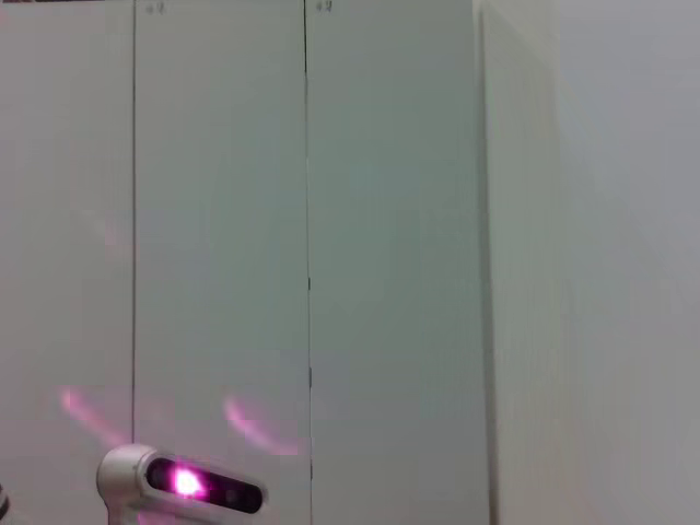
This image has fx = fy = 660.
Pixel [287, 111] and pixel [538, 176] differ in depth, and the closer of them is pixel [538, 176].
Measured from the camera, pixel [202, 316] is 4.8 ft away.
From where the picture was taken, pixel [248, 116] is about 4.8 ft away.
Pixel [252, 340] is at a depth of 4.8 ft.
